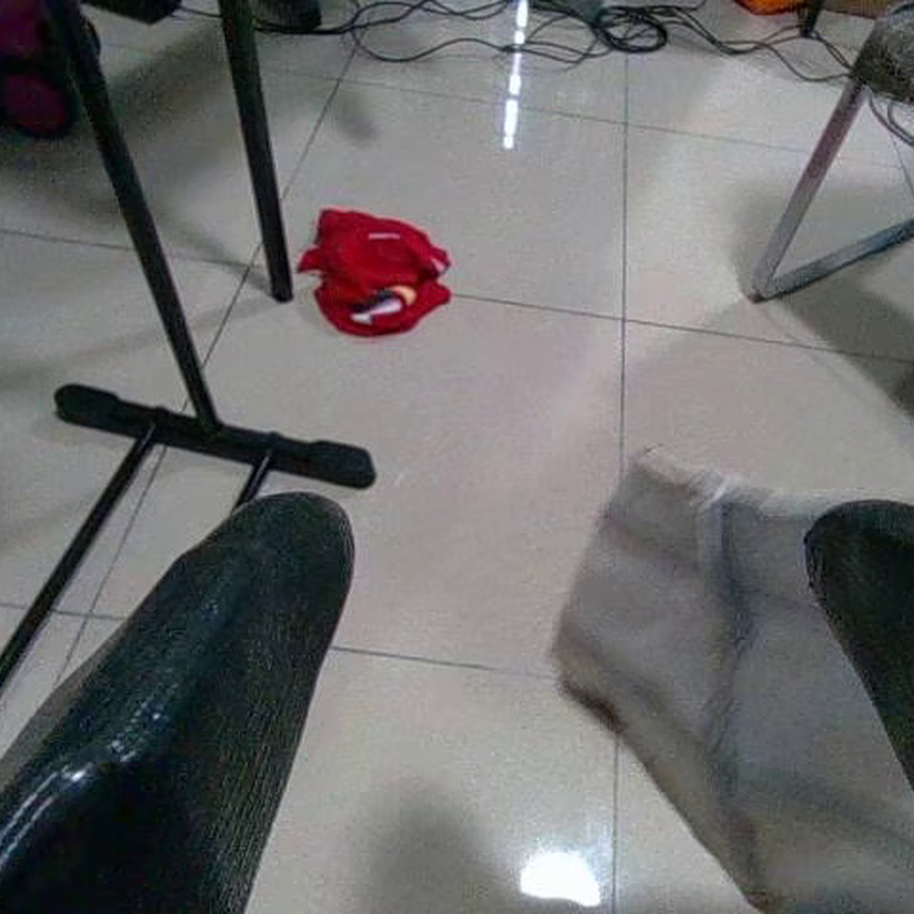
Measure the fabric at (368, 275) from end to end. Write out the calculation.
Physical span ≈ 21.8 cm
Edges: (302, 261), (449, 293)
Apparent span = √((449 - 302)² + (293 - 261)²) = 150 px
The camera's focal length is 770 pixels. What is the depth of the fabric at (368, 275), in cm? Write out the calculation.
Depth = focal length × physical span / apparent span = 770 × 21.8 / 150 = 111.9 cm
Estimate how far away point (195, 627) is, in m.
0.07
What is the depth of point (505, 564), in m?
0.89
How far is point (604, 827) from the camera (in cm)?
74.9
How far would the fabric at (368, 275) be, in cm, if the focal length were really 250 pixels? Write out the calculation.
Depth = focal length × physical span / apparent span = 250 × 21.8 / 150 = 36.3 cm
